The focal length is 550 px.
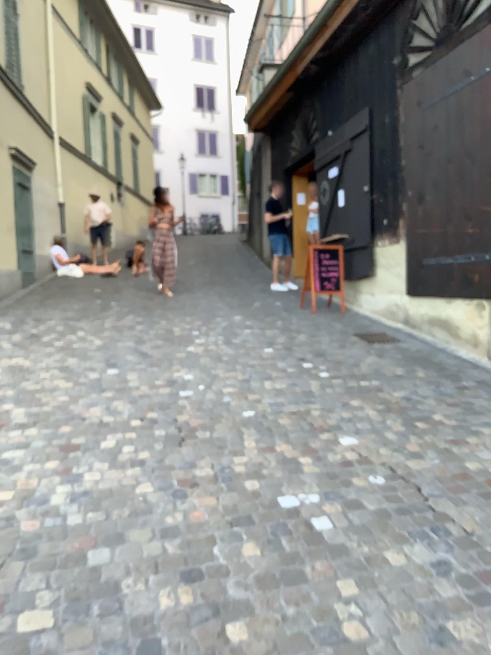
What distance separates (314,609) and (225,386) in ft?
8.11

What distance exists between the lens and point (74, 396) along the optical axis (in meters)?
4.00

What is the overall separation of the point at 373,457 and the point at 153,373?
2152mm

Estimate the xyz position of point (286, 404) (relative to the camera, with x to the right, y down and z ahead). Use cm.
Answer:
(29, 59, 388)

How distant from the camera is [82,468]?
2873mm

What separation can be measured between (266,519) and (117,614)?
78 cm

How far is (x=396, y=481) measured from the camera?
9.04 ft

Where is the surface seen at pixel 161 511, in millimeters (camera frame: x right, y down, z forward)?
(-371, 851, 2463)

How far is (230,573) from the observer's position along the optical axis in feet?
6.74

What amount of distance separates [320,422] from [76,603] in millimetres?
1999

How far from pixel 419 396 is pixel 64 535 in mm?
2695

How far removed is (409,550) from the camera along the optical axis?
7.21 ft

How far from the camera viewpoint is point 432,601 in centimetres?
192

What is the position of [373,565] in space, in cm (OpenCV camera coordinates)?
(49, 93, 210)

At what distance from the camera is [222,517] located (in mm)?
2430

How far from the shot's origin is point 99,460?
2.96 m

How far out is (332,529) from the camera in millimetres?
2340

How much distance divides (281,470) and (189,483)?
49 cm
